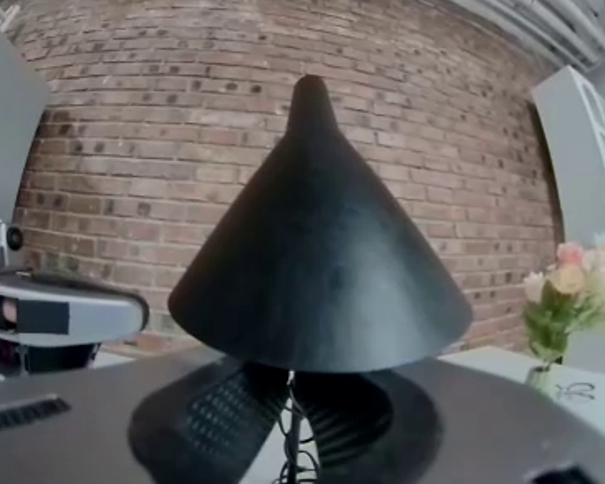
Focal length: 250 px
Which object, the surface at (483, 38) or the surface at (340, 73), has more distance to the camera?
(1) the surface at (340, 73)
(2) the surface at (483, 38)
Answer: (2)
What's the distance from my viewpoint to the surface at (153, 159)?
(1) 101.9 cm
(2) 168.0 cm
(3) 61.8 cm
(4) 277.1 cm
Answer: (3)
Does the surface at (491, 355) sit beyond the 100 cm mark from the camera?
(1) Yes
(2) No
Answer: (2)
Tell me the distance between the surface at (257, 19) and the surface at (153, 159).
(1) 100.9 cm
(2) 153.0 cm
(3) 66.6 cm
Answer: (3)
What's the depth to the surface at (508, 91)?
(1) 97.1 cm
(2) 55.7 cm
(3) 295.4 cm
(4) 169.4 cm
Answer: (1)
Is the separation between the surface at (242, 47) and the camera under 30 cm?
(1) Yes
(2) No
Answer: (2)
Where along the depth axis is the surface at (257, 19), counting from the camera?
(1) 70.5 cm
(2) 152.2 cm
(3) 32.7 cm
Answer: (1)
